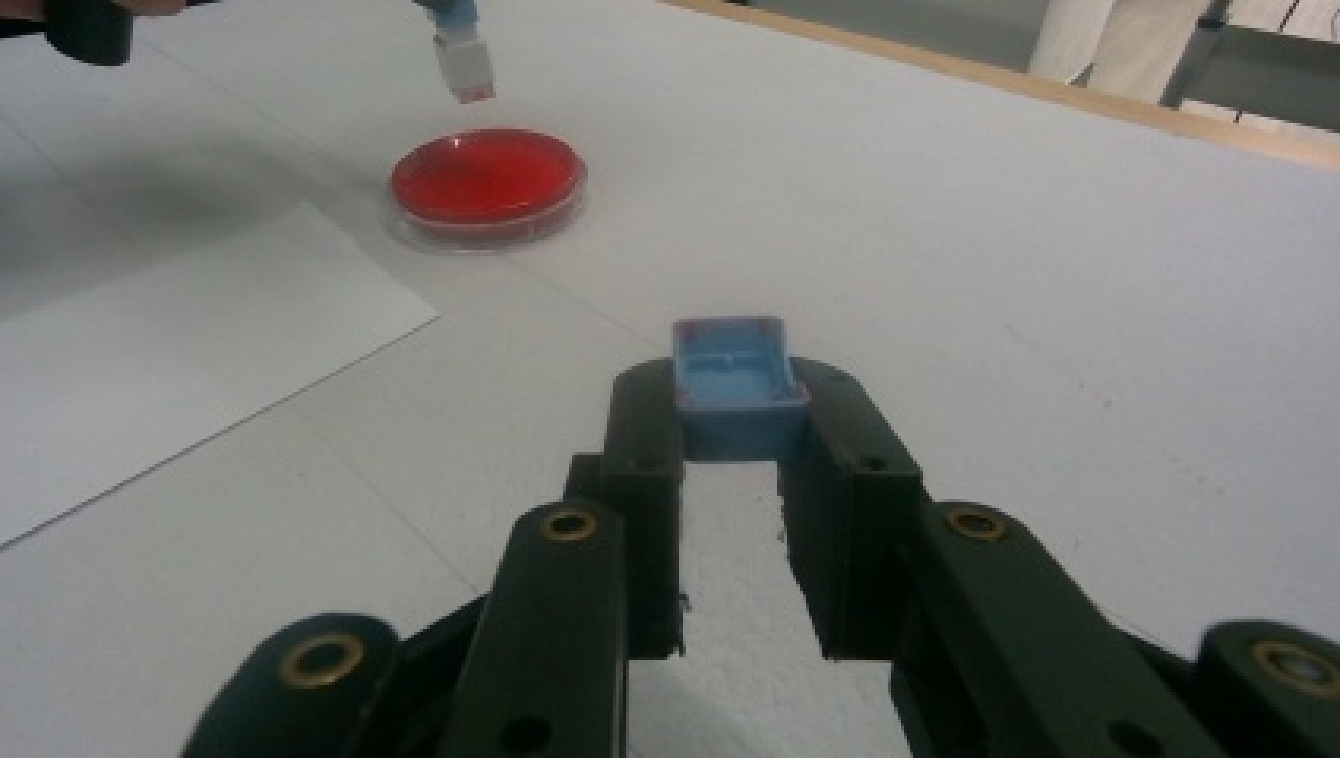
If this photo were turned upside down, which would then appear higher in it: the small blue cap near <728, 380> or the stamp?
the small blue cap
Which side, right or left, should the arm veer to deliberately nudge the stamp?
left
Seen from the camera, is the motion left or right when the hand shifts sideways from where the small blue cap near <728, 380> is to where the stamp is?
left
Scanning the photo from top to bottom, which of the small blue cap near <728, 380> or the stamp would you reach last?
the small blue cap
